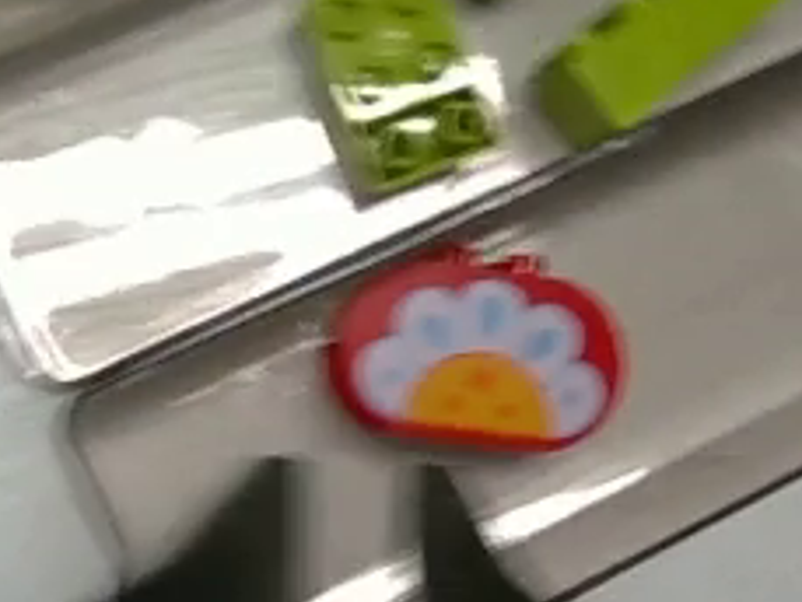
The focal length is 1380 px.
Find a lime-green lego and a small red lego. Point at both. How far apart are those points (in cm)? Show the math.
Lime-green lego: pixel (695, 8), depth ≈ 31.4 cm
Small red lego: pixel (464, 351), depth ≈ 29.8 cm
Offset across the image ≈ 9.5 cm
Depth offset = 31.4 − 29.8 = 1.6 cm
Total distance = √(offset across the image² + depth offset²) = √(9.5² + 1.6²) = 9.6 cm
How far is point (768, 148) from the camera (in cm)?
35.2
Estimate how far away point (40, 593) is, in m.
0.312
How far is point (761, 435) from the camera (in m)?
0.347
